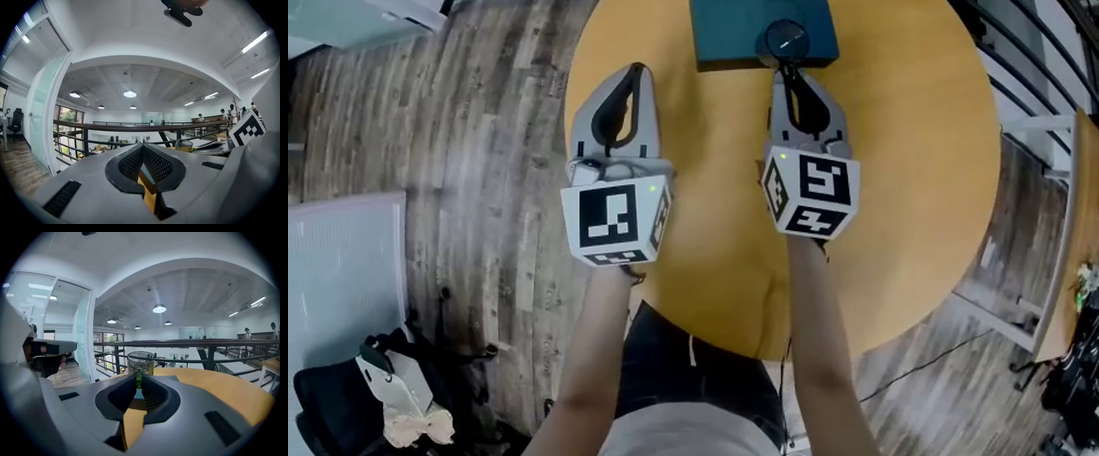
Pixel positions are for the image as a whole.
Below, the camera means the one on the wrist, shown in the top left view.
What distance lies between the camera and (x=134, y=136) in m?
6.559

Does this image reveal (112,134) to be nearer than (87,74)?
No

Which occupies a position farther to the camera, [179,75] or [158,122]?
[158,122]

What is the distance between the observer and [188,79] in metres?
3.163

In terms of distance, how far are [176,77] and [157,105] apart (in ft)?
10.757

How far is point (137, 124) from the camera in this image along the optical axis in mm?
6070

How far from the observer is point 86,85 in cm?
343.2

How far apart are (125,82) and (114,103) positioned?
266.6cm

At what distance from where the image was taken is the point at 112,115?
5.951 meters

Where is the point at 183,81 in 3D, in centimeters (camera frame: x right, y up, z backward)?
(258.6, 182.8, -349.7)

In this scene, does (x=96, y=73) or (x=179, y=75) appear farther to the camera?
(x=179, y=75)

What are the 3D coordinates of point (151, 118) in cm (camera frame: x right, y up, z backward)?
(102.5, -69.6, -637.6)

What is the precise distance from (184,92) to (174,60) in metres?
4.423

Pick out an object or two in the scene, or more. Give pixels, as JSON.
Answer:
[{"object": "cup", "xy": [183, 145]}]

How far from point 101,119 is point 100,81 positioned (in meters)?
3.681

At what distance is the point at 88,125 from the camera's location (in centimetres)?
74.2

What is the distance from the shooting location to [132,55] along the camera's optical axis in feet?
3.079

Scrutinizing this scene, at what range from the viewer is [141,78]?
349.6 cm
